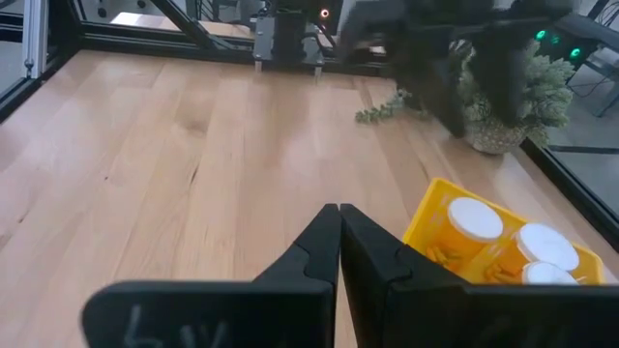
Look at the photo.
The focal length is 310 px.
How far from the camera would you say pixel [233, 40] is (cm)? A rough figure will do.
About 57 centimeters
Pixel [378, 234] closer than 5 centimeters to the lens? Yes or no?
No
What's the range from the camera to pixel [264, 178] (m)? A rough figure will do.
About 0.36 meters
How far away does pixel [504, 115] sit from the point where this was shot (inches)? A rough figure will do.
About 9 inches
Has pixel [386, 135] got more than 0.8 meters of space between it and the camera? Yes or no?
No
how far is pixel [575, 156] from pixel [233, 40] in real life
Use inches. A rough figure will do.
About 110 inches
